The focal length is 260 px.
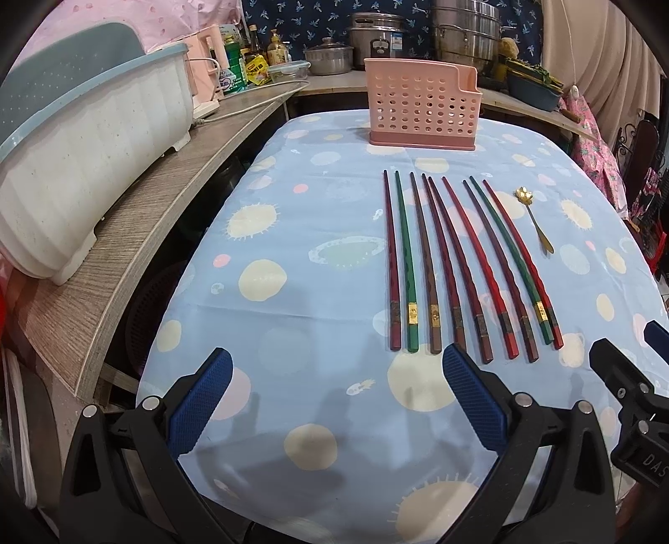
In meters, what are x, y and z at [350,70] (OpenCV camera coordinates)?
(0.057, -0.763, 0.761)

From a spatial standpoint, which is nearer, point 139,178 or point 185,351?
point 185,351

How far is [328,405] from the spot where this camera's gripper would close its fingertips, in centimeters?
6.4

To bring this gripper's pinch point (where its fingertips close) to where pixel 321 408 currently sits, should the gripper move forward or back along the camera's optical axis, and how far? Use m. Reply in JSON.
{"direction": "forward", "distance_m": 0.027}

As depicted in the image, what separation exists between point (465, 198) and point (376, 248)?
0.459 feet

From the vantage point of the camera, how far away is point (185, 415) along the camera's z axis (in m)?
0.065

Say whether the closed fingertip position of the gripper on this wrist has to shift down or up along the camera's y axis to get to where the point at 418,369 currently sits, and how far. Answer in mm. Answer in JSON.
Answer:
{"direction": "down", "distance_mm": 35}

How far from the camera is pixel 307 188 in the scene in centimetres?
31.5

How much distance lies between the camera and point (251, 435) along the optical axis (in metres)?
0.146

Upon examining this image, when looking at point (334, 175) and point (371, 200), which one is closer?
point (371, 200)

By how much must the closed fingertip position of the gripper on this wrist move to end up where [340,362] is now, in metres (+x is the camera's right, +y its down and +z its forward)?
(0.003, 0.031, 0.048)

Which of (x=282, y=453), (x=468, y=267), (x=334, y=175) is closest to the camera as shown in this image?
(x=282, y=453)

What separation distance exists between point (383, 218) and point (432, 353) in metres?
0.150

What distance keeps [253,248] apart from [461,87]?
1.378 ft

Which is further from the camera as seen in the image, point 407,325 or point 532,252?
point 532,252

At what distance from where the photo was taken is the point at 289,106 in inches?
27.07

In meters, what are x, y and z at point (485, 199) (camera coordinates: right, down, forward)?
(0.184, -0.089, 0.270)

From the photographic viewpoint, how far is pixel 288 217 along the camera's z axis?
0.282m

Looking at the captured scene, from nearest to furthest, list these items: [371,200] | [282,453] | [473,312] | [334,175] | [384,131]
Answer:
[282,453] → [473,312] → [371,200] → [334,175] → [384,131]

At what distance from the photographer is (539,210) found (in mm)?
254

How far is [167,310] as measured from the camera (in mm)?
220

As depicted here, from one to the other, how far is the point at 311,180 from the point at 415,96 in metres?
0.206

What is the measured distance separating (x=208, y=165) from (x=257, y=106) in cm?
24.4

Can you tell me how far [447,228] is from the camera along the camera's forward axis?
24.8 centimetres

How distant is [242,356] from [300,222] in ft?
0.505

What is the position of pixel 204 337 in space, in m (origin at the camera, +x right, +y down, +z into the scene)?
(-0.114, 0.058, 0.199)

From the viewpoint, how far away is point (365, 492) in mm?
117
